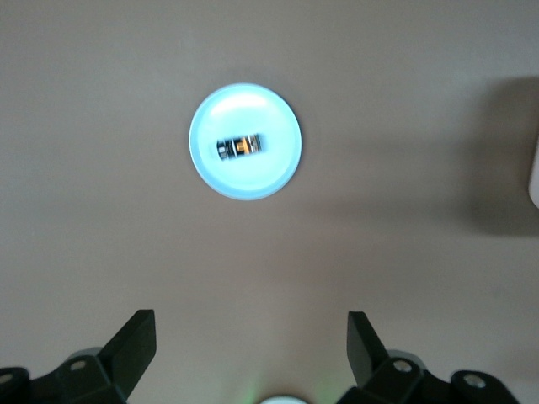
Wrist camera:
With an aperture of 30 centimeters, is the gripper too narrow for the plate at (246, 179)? No
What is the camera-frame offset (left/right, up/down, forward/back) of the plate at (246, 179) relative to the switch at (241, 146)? Right 0 centimeters, down 5 centimeters and forward 5 centimeters
